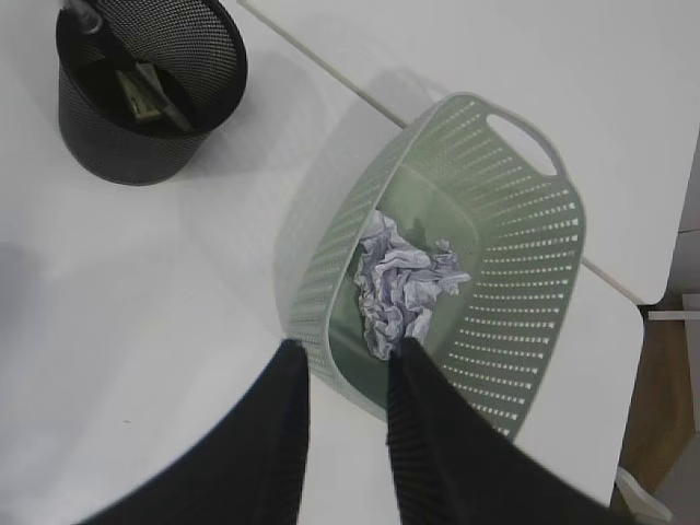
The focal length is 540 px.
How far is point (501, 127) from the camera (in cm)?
48.4
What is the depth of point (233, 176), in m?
0.361
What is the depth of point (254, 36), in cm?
38.4
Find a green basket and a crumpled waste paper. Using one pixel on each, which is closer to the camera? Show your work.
Green basket: at (514, 275), depth ≈ 41.4 cm
Crumpled waste paper: at (400, 284), depth ≈ 36.2 cm
Depths: 36.2 < 41.4
Closer: crumpled waste paper
